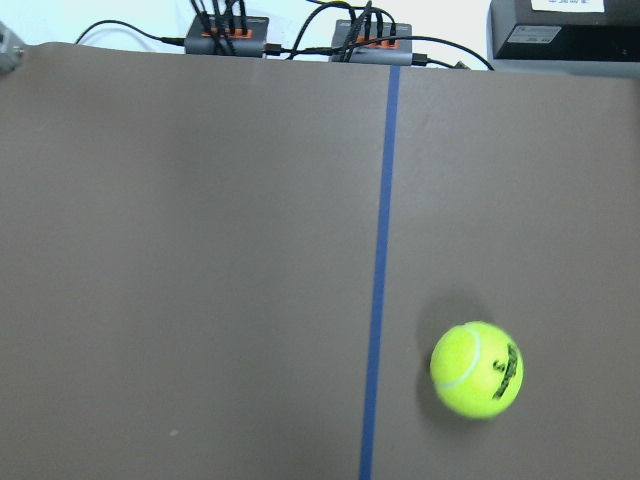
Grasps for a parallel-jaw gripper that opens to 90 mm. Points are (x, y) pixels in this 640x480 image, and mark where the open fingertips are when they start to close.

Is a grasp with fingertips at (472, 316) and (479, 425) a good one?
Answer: Yes

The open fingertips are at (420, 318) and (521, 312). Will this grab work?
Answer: No

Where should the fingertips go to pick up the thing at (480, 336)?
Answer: [[462, 427], [485, 314]]

